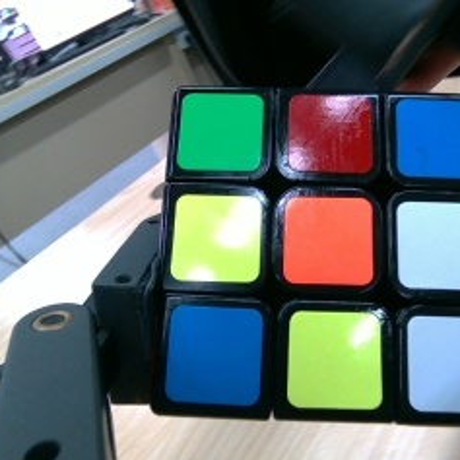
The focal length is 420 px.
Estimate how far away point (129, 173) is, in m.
1.972
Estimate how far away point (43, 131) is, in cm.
148.7
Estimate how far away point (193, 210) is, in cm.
8.0
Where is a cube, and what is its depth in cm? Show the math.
Location: (332, 253)
Endpoints: (329, 418), (339, 92)
Apparent size = sqrt((339 - 329)^2 + (418 - 92)^2) = 326 px
Actual size: about 6.0 cm
Distance from the camera = focal length * actual size / apparent size = 420 * 6.0 / 326 = 7.7 cm
